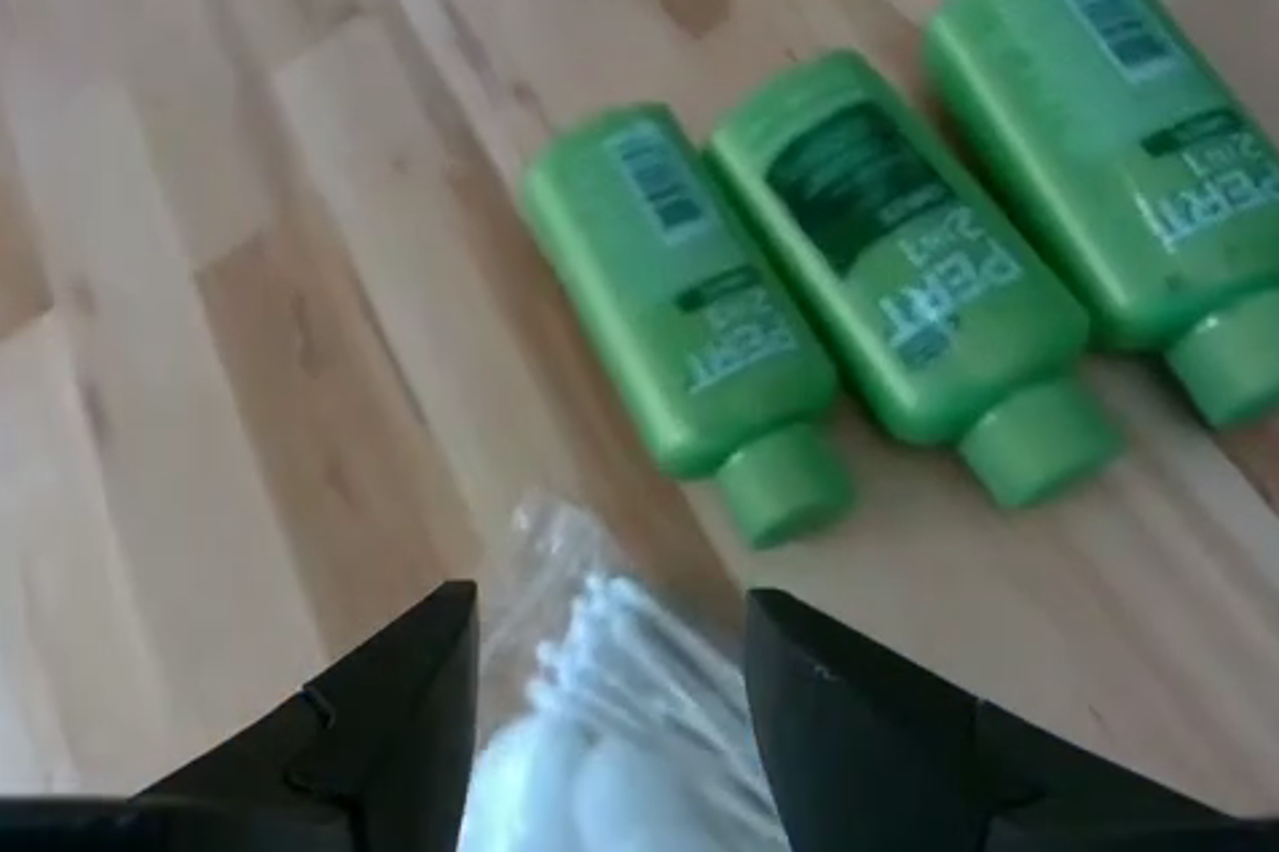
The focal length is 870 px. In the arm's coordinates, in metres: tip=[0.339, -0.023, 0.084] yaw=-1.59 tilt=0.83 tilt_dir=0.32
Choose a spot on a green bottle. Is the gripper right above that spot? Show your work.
Green bottle: pixel (1165, 204)
Where the gripper would land: (700, 714)
Gap right in the picture ≈ 0.088 m
Gap up in the picture ≈ 0.076 m
Picture right, in the arm's axes = (cos(yaw), sin(yaw)) = (cos(-1.59), sin(-1.59)) = (-0.019, -1.000)
Picture up, in the arm's axes = (-sin(yaw), cos(yaw)) = (1.000, -0.019)
Move = gap right × picture right + gap up × picture up = 0.088 × (-0.019, -1.000) + 0.076 × (1.000, -0.019) = (0.074, -0.089) m
New position = tip + move = (0.339, -0.023) + (0.074, -0.089) = (0.413, -0.112) m
Distance to move = √(0.074² + (-0.089)²) = 0.116 m
Lined up (within 0.02 m)? 0.116 ≥ 0.02, so no
